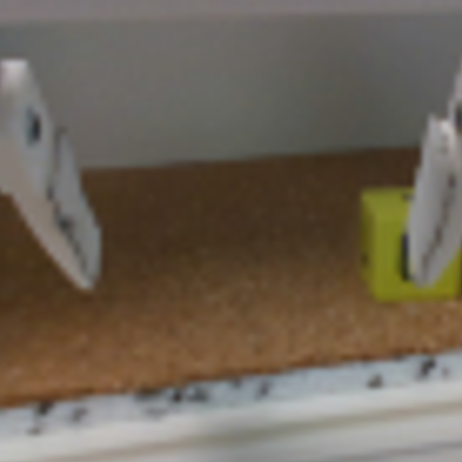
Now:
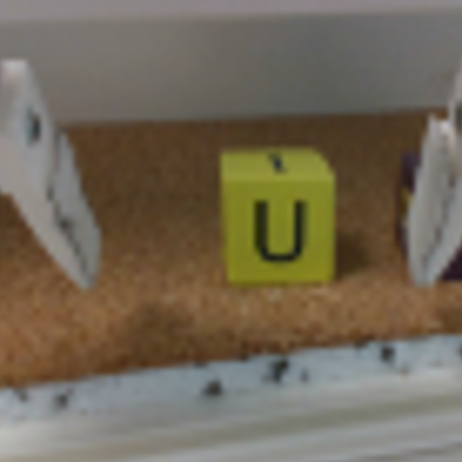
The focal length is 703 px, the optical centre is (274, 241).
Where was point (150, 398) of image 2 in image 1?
[328, 388]
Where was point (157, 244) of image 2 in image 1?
[305, 268]
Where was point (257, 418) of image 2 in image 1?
[415, 404]
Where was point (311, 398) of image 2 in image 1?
[455, 389]
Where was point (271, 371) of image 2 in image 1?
[420, 368]
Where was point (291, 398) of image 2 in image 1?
[438, 389]
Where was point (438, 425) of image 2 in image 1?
out of view
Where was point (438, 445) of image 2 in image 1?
out of view
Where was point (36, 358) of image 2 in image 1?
[244, 356]
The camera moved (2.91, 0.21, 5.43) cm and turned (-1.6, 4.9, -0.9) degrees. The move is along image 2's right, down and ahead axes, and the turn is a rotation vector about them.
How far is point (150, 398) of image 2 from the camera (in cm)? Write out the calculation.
In image 1: (328, 388)
Lens distortion: small
Corrected for the turn = (328, 388) rotated by (1.6, -4.9, 0.9) degrees = (266, 368)
Disparity in x = 266 - 150 = 116 px
Pixels from centre = 266 - 274 = -8 px
Depth = (focal length * move right - pixels from centre * move ahead) / disparity = (703 * 2.91 - (-8) * 5.43) / 116 = (2045.73 - (-43.44)) / 116 = 2089.17 / 116 = 18.0 cm
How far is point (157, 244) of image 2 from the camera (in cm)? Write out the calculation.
In image 1: (305, 268)
Lens distortion: small
Corrected for the turn = (305, 268) rotated by (1.6, -4.9, 0.9) degrees = (245, 248)
Disparity in x = 245 - 157 = 88 px
Pixels from centre = 245 - 274 = -29 px
Depth = (focal length * move right - pixels from centre * move ahead) / disparity = (703 * 2.91 - (-29) * 5.43) / 88 = (2045.73 - (-157.47)) / 88 = 2203.2 / 88 = 25.0 cm
